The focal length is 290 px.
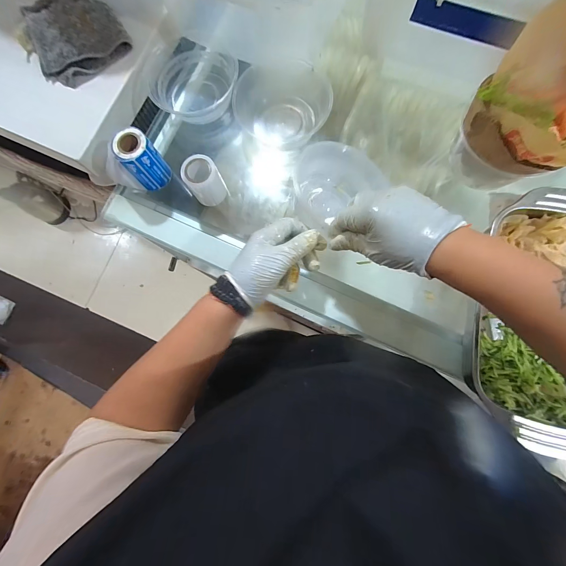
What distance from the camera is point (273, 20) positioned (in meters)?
0.378

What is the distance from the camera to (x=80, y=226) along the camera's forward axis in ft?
5.282

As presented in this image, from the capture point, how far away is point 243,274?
32.0cm

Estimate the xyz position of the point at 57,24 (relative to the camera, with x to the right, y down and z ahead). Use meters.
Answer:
(-0.354, -0.406, 0.456)

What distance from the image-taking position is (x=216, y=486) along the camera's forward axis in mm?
187

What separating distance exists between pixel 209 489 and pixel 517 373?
1.306ft

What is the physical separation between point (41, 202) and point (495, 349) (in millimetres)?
1935

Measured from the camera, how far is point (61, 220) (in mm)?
1560

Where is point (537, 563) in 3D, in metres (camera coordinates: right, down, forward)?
(0.126, 0.139, 0.144)

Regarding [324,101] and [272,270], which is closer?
[272,270]

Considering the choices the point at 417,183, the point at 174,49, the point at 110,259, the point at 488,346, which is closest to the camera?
the point at 488,346

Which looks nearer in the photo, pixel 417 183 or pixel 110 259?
pixel 417 183

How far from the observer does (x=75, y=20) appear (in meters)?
0.432

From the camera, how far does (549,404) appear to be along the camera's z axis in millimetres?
356

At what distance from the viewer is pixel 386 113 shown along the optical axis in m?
0.586

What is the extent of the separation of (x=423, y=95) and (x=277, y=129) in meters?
0.325

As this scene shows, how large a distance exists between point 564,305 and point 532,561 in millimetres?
183

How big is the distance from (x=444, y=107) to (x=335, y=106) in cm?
21.1

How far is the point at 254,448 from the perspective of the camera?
0.707 feet

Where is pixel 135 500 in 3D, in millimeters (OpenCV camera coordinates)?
(-90, 132, 176)

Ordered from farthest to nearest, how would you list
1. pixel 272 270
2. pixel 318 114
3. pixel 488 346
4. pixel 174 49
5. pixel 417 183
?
pixel 417 183 > pixel 174 49 > pixel 318 114 > pixel 488 346 > pixel 272 270

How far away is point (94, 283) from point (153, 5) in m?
1.360

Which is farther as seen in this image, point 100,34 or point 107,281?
point 107,281
